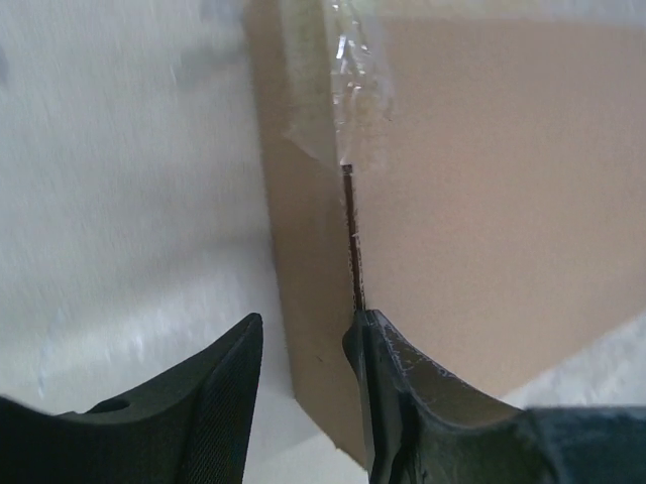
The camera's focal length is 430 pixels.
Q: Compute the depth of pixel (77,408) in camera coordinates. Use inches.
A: 6.6 in
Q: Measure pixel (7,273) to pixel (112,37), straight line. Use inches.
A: 3.5 in
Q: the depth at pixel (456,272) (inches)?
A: 9.3 in
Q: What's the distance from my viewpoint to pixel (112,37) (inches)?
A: 6.0 in
